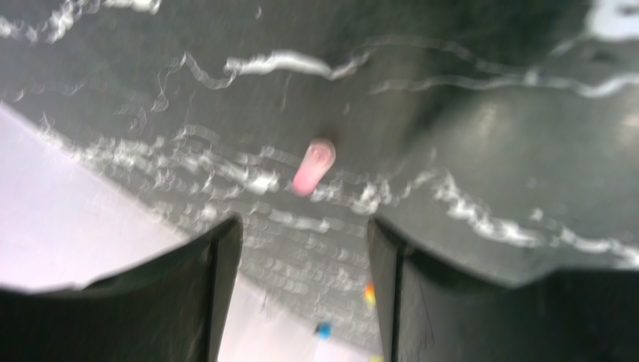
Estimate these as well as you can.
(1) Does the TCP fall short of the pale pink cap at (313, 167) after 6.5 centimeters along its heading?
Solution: no
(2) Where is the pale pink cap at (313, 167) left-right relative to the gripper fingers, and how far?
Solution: 0.5 centimeters to the right
